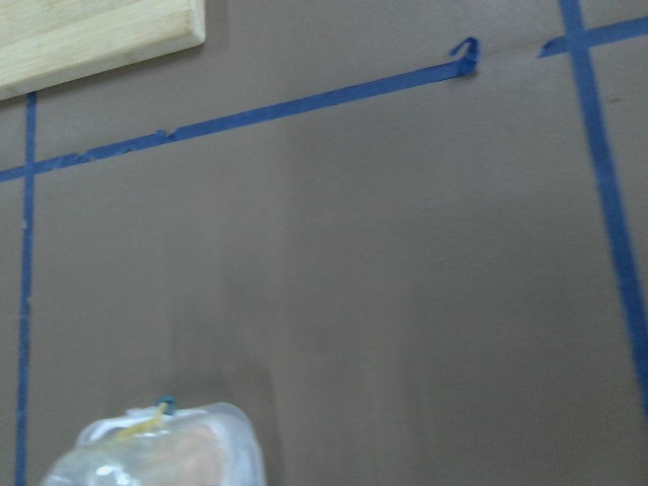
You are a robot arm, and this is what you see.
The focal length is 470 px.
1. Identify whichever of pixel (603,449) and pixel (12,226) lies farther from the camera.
pixel (12,226)
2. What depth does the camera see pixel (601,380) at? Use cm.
22.9 cm
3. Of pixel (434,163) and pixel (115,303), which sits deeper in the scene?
pixel (115,303)
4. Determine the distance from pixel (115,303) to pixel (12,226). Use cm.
12.9 cm
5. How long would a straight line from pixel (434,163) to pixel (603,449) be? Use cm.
16.9 cm
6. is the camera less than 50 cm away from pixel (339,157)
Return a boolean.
true
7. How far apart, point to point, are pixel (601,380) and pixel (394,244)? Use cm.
12.5 cm
